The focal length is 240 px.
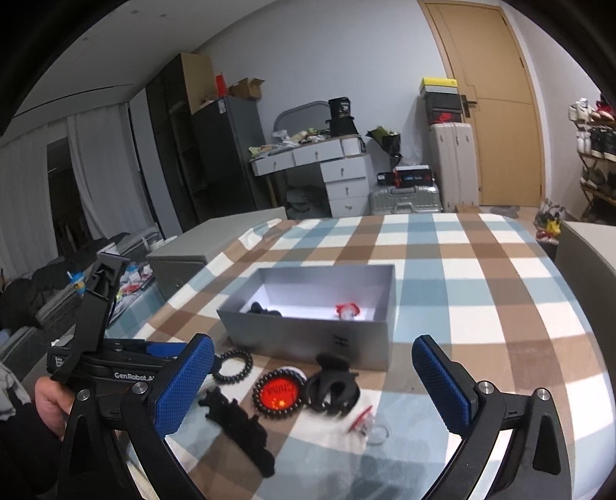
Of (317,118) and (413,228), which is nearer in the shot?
(413,228)

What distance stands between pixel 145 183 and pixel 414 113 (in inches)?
127.54

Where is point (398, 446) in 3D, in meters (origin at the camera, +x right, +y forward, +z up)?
(0.063, 0.132, -0.135)

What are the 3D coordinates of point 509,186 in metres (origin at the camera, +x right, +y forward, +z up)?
(1.787, 1.526, 0.740)

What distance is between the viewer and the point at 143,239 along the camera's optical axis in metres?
1.424

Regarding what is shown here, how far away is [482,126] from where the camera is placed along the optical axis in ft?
4.560

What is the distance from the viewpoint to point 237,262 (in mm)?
545

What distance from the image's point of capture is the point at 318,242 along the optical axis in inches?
21.14

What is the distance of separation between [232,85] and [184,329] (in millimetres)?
2732

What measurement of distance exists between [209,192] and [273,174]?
71.9 cm

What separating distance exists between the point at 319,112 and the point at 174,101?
1643 millimetres

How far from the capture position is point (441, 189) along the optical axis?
1.420m

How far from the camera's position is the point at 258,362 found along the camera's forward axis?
9.80 inches

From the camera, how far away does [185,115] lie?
74.26 inches

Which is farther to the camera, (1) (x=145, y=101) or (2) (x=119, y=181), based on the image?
(2) (x=119, y=181)

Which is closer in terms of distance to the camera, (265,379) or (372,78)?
(265,379)

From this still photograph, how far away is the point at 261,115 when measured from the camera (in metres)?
2.039

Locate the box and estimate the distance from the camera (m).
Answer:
(316, 335), 0.206 m
